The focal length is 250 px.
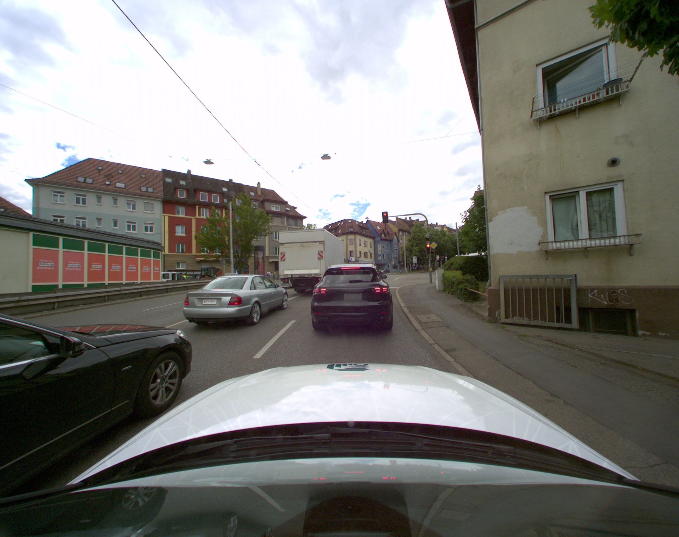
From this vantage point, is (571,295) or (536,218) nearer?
(571,295)

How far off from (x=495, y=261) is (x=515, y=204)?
1.40 metres

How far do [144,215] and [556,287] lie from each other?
52.4 metres

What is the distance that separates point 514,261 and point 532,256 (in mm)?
356

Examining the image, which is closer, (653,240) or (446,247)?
(653,240)

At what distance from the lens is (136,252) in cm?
1665

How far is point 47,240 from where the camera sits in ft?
37.7

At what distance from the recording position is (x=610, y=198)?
206 inches

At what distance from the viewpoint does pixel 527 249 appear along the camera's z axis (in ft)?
19.5

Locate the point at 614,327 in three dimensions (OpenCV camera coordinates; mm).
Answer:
(5501, 1214, 5176)

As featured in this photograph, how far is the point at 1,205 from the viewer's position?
39905 millimetres

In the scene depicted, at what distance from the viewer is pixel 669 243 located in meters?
4.72

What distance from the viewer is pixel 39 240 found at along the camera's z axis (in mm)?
11210

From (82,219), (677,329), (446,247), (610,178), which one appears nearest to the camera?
(677,329)

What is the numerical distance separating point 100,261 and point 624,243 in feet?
69.0

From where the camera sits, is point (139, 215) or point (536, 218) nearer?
point (536, 218)

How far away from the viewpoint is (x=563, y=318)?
5.71 metres

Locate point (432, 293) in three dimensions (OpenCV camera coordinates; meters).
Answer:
(4.10, 1.23, 11.87)

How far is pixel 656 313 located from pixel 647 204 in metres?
2.05

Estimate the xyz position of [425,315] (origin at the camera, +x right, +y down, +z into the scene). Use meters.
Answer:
(2.32, 1.36, 7.22)

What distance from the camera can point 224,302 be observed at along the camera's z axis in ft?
20.5

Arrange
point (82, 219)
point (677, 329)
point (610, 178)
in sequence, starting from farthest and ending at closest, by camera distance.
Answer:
point (82, 219)
point (610, 178)
point (677, 329)

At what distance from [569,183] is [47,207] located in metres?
54.9
